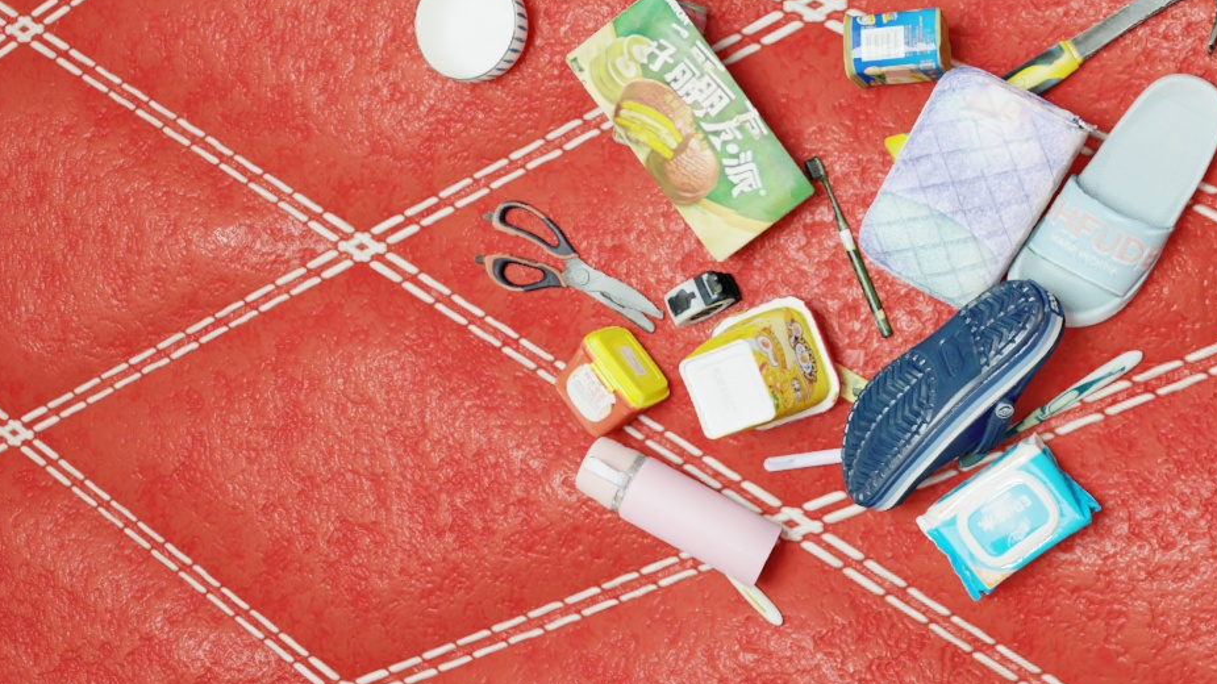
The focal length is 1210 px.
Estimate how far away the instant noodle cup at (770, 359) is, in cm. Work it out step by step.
Opposite edges: (689, 398), (826, 345)
Physical size across the line of sight ≈ 13.4 cm
Size in the image = √((826 − 689)² + (398 − 345)²) = 147 px
Depth = focal length × physical size / size in the image = 1210 × 13.4 / 147 = 110.3 cm
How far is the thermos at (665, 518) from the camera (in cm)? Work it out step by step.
Opposite edges: (583, 458), (768, 558)
Physical size across the line of sight ≈ 20.0 cm
Size in the image = √((768 − 583)² + (558 − 458)²) = 210 px
Depth = focal length × physical size / size in the image = 1210 × 20.0 / 210 = 115.2 cm
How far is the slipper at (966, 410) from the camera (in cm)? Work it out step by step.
Opposite edges: (843, 477), (1063, 310)
Physical size across the line of sight ≈ 24.2 cm
Size in the image = √((1063 − 843)² + (477 − 310)²) = 276 px
Depth = focal length × physical size / size in the image = 1210 × 24.2 / 276 = 106.1 cm
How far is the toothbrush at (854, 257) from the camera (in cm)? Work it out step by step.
Opposite edges: (810, 158), (887, 337)
Physical size across the line of sight ≈ 18.4 cm
Size in the image = √((887 − 810)² + (337 − 158)²) = 195 px
Depth = focal length × physical size / size in the image = 1210 × 18.4 / 195 = 114.2 cm
